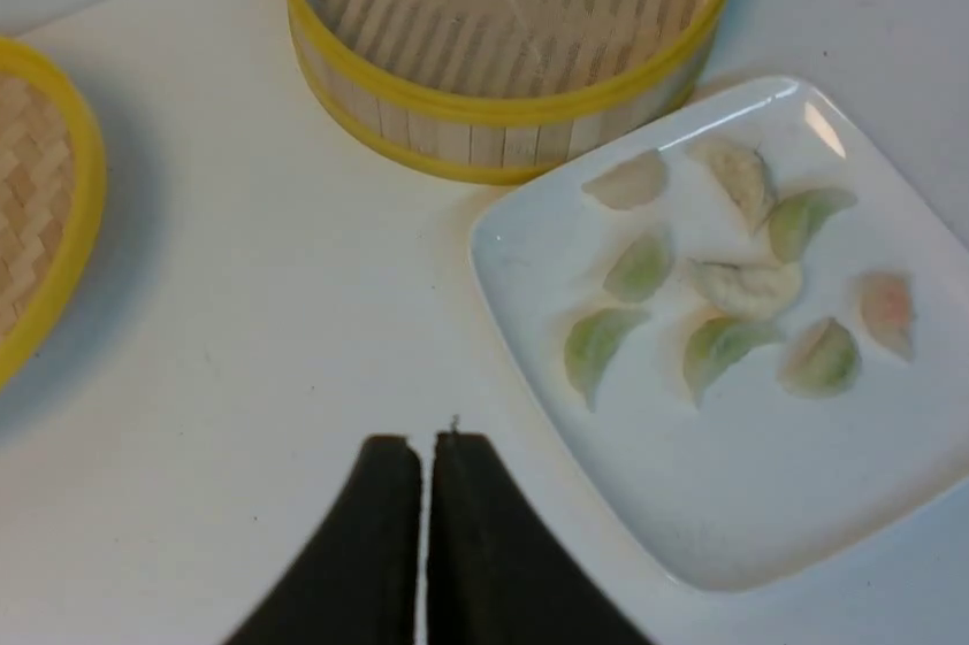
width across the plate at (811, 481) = 0.23 m.
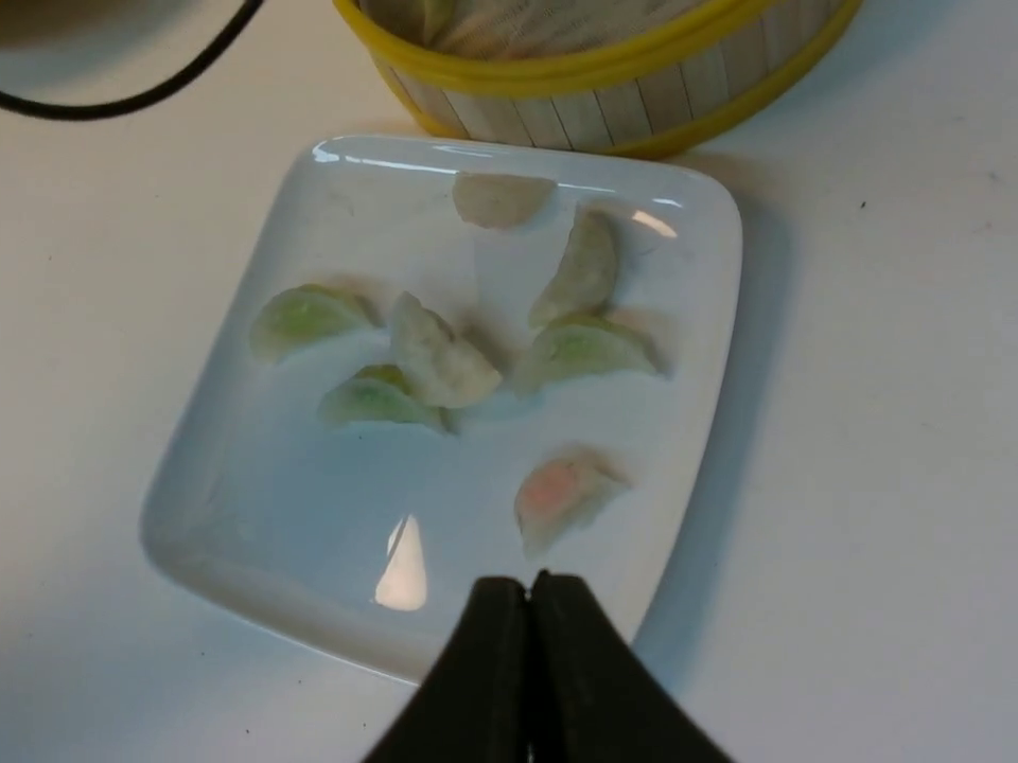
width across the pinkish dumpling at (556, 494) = 0.03 m.
